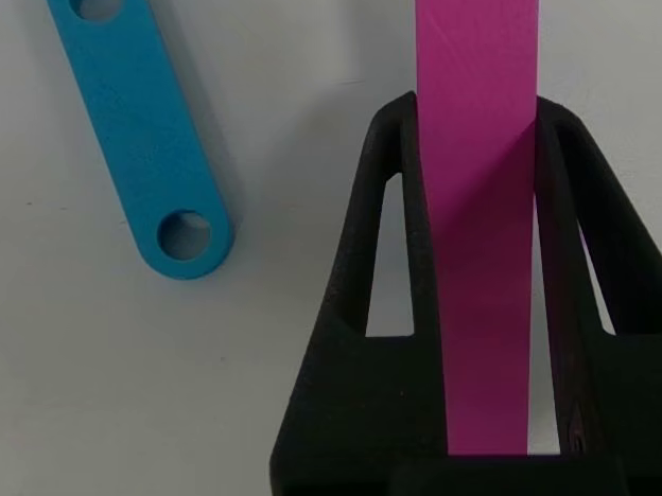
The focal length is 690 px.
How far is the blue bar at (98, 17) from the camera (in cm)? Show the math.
Actual size ≈ 1.8 cm
Opposite edges: (59, 32), (147, 0)
Size in the image = sqrt((147 - 59)^2 + (32 - 0)^2) = 94 px
Depth = focal length * actual size / size in the image = 690 * 1.8 / 94 = 13.2 cm
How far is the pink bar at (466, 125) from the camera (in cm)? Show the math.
Actual size ≈ 1.9 cm
Opposite edges: (418, 125), (534, 125)
Size in the image = 534 - 418 = 116 px
Depth = focal length * actual size / size in the image = 690 * 1.9 / 116 = 11.3 cm
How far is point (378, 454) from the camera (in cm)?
6.6
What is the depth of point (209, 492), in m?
0.136
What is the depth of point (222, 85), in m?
0.148
